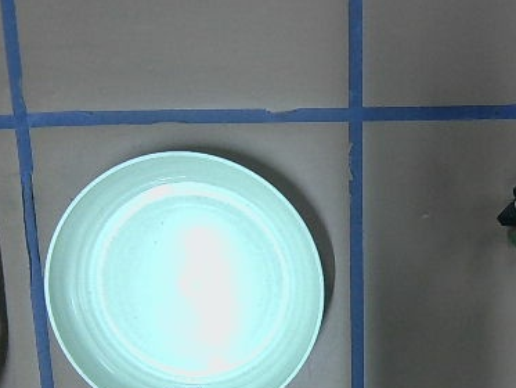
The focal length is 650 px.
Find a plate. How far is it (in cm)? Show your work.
Position in the image: (184, 283)
Edge pixels: (46, 286), (323, 286)
Size in pixels = 323 - 46 = 277 px
Physical size: about 19.7 cm
Distance = focal length * physical size / size in pixels = 650 * 19.7 / 277 = 46.2 cm
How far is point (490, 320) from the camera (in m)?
0.488
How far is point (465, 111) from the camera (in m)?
0.458
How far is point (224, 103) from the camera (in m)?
0.456
